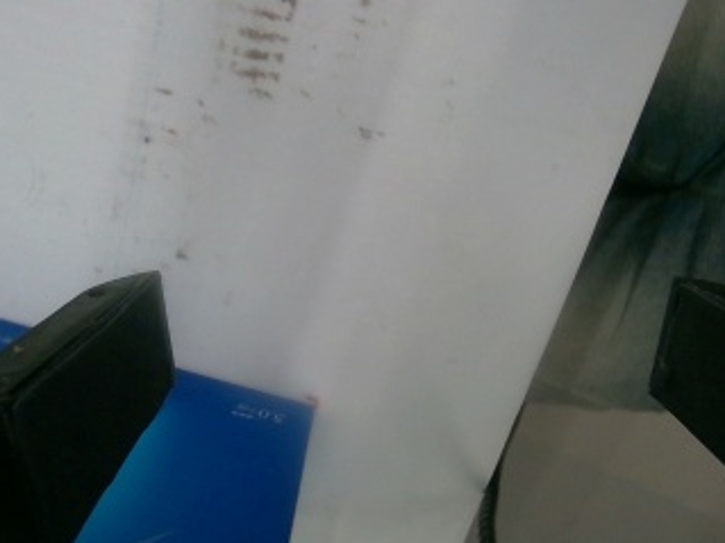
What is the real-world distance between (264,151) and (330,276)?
0.298 ft

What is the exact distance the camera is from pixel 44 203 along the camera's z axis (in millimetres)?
318

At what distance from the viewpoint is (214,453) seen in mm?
272

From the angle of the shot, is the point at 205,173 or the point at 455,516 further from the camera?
the point at 455,516

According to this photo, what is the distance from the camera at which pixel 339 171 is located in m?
0.315

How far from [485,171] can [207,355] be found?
22.5 centimetres

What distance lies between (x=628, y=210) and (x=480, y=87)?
27.0cm

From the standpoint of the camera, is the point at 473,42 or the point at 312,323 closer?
the point at 473,42

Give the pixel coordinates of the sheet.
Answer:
(392, 228)

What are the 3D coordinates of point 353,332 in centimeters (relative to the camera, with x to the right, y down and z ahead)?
(-0.6, 4.2, 34.1)

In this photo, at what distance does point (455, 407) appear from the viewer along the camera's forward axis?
355mm

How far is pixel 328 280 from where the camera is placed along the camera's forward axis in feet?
1.089

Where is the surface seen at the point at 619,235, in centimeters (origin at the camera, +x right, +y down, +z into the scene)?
(25.1, -3.5, 48.0)

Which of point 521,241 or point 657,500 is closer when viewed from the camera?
point 521,241

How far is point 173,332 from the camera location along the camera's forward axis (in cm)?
33.9

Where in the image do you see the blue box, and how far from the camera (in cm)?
(210, 466), 26.1 cm

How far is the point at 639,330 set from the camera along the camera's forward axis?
45.5 cm

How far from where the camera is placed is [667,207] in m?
0.460

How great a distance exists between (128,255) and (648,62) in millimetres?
352
